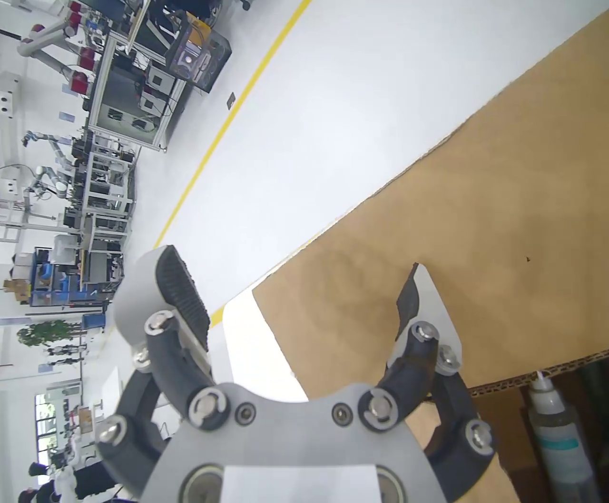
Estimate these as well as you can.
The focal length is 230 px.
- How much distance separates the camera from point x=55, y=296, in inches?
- 153.3 in.
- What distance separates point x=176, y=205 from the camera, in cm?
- 259.4 cm.
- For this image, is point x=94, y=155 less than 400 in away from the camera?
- Yes.
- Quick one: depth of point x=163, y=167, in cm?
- 300.0 cm.
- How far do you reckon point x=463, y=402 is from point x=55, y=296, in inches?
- 234.4 in.
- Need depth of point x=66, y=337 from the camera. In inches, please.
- 168.4 in.
